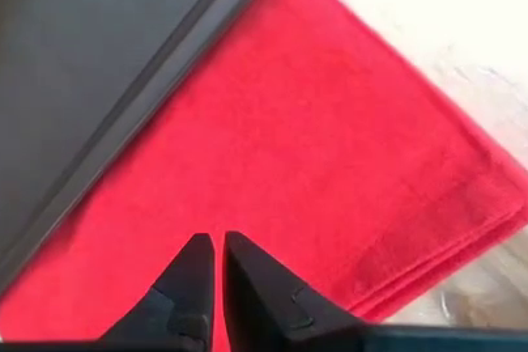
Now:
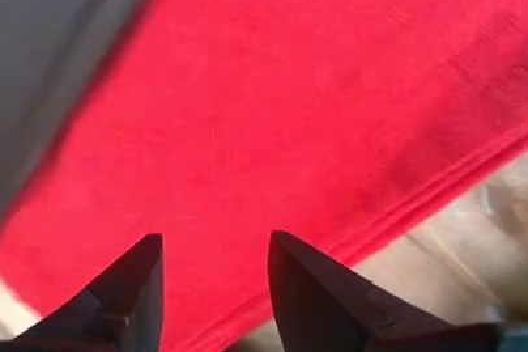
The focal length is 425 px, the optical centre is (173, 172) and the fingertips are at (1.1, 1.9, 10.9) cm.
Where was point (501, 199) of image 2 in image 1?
[457, 305]
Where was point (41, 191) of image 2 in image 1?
[54, 260]
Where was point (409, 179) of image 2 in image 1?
[373, 277]
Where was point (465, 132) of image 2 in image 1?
[417, 240]
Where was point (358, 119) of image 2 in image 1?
[329, 220]
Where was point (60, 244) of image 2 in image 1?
[65, 310]
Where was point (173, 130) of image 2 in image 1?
[176, 215]
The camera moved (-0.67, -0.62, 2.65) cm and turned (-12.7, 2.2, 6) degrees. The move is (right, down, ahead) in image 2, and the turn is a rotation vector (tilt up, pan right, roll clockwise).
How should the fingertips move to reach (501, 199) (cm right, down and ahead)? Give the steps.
Match in image 1: (457, 305)
Lens distortion: small
Without the rotation = (457, 305) rotated by (12.7, -2.2, -6) degrees = (431, 178)
Disparity in x = 431 - 501 = -70 px
Pixels from centre = 431 - 173 = 258 px
Depth = (focal length · move right - pixels from centre · move ahead) / disparity = (425 · (-0.67) - 258 · 2.65) / (-70) = (-284.75 - 683.7) / (-70) = -968.45 / (-70) = 13.8 cm
Right of the camera ≈ 10.8 cm
Down from the camera ≈ 0.9 cm
From the fingertips = (right, down, depth) - fingertips = (10.8, 0.9, 13.8) - (1.1, 1.9, 10.9) = (9.7, -1.0, 2.9) cm
Between the fingers? no
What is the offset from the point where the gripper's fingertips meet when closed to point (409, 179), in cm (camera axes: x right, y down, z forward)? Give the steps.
Match in image 1: (373, 277)
Lens distortion: small
Without the rotation = (373, 277) rotated by (12.7, -2.2, -6) degrees = (354, 160)
Disparity in x = 354 - 409 = -55 px
Pixels from centre = 354 - 173 = 181 px
Depth = (focal length · move right - pixels from centre · move ahead) / disparity = (425 · (-0.67) - 181 · 2.65) / (-55) = (-284.75 - 479.65) / (-55) = -764.4 / (-55) = 13.9 cm
Right of the camera = (x - centre x) · depth / focal length = (409 - 173) · 13.9 / 425 = 7.7 cm
Down from the camera = (y - centre y) · depth / focal length = (179 - 172) · 13.9 / 425 = 0.2 cm
From the fingertips = (right, down, depth) - fingertips = (7.7, 0.2, 13.9) - (1.1, 1.9, 10.9) = (6.6, -1.7, 3.0) cm
Between the fingers? no
